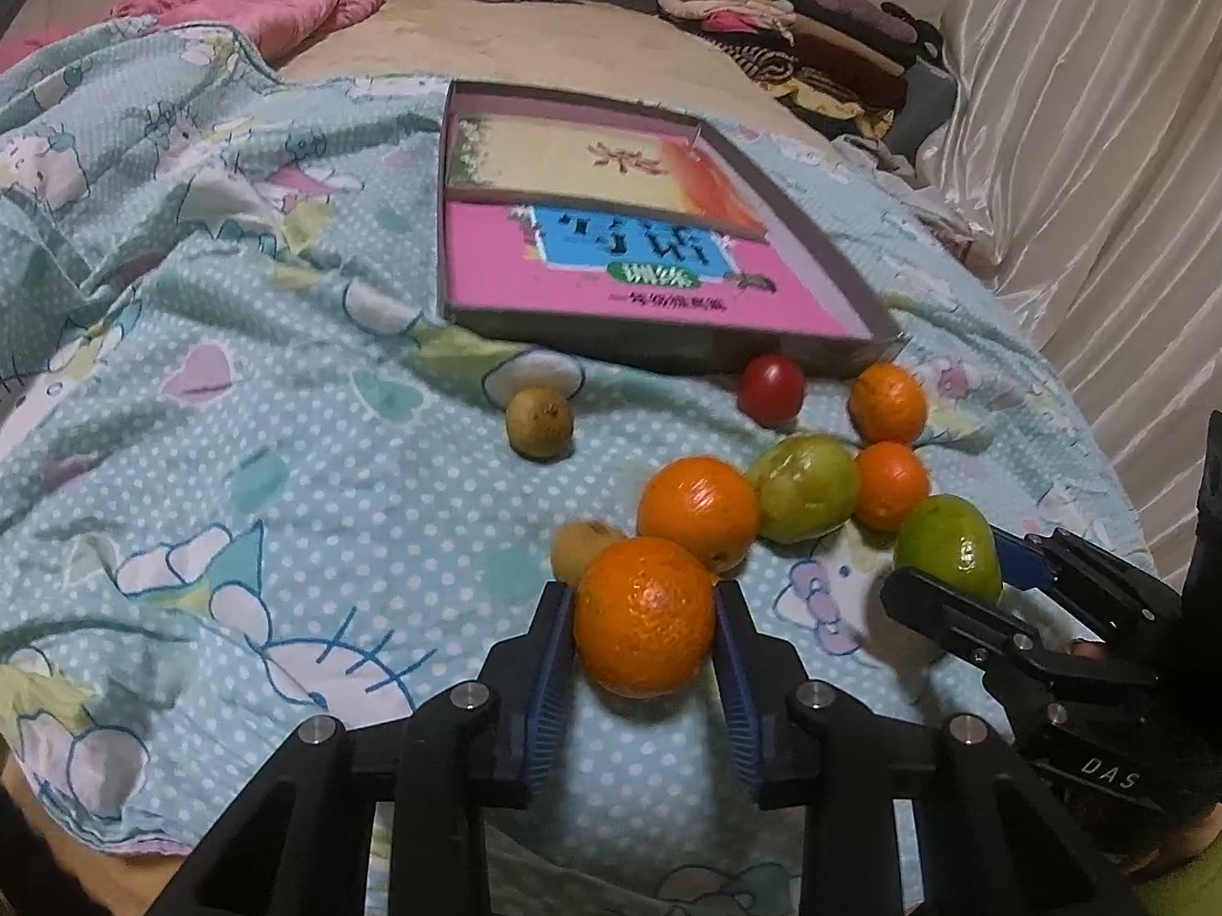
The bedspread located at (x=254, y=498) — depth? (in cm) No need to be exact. The bedspread located at (x=254, y=498) sits about 12 cm away.
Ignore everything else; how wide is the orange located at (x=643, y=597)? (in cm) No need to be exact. It measures about 3 cm.
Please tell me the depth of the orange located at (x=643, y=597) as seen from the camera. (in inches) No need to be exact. Roughly 4 in.
